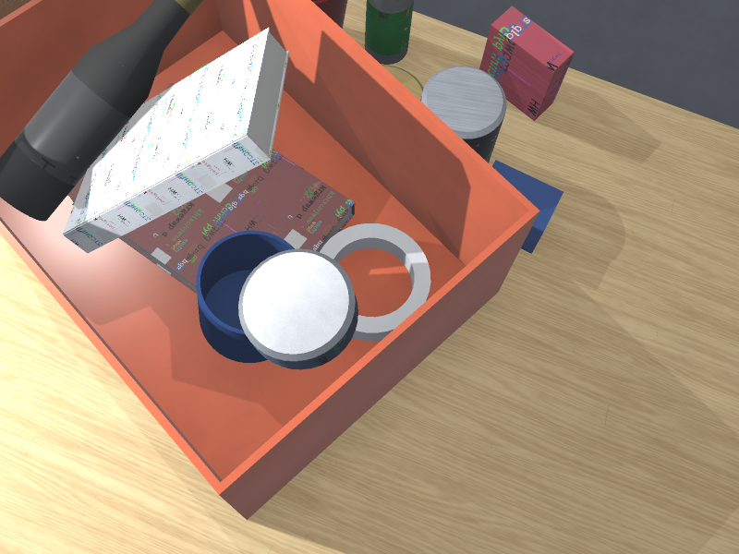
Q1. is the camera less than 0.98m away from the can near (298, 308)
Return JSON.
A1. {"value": true}

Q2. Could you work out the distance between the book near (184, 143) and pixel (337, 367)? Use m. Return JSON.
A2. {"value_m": 0.238}

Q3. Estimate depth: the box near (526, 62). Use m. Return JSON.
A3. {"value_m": 0.772}

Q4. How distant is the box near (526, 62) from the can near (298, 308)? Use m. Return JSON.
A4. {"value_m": 0.351}

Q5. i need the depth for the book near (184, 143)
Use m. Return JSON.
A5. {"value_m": 0.615}

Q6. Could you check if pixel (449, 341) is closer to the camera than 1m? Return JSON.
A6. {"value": true}

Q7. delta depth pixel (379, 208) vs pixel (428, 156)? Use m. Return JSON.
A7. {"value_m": 0.110}

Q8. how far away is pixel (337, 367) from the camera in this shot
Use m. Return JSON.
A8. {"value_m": 0.726}

